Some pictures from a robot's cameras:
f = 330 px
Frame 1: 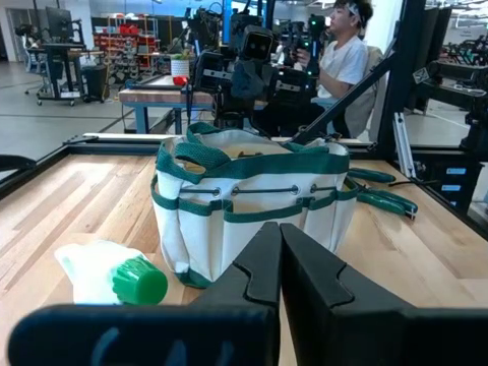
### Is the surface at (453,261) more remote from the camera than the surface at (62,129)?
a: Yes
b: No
b

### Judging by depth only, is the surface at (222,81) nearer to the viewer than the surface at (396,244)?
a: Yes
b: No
b

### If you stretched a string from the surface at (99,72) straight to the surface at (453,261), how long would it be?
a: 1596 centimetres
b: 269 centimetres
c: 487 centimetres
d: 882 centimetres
c

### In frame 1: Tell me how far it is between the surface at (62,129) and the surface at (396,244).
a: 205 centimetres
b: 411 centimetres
b

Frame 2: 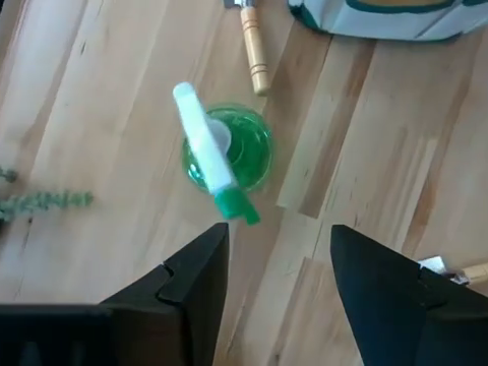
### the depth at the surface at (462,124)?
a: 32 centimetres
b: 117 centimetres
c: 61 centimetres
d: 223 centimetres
a

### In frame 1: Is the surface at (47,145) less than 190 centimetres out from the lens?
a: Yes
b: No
b

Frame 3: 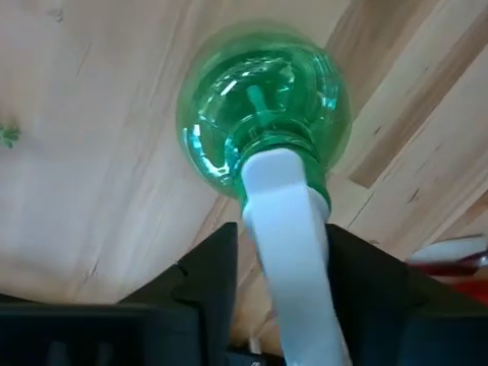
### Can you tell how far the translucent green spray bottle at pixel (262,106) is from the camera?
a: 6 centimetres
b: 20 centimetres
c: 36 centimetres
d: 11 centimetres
d

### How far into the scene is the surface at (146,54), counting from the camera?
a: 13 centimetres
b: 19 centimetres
b

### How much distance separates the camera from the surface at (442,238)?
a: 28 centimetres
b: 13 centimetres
a

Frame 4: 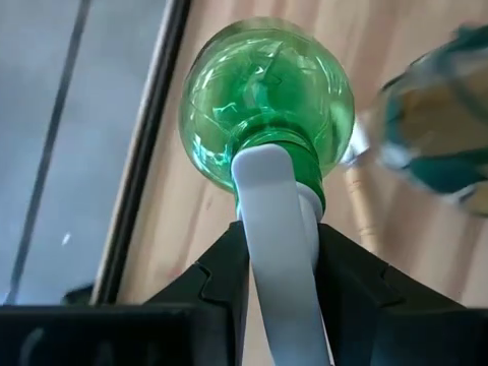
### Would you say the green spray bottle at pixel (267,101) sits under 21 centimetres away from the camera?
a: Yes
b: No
a

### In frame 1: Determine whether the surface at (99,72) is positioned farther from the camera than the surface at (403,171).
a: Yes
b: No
a

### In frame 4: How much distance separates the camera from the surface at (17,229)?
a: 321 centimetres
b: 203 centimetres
b

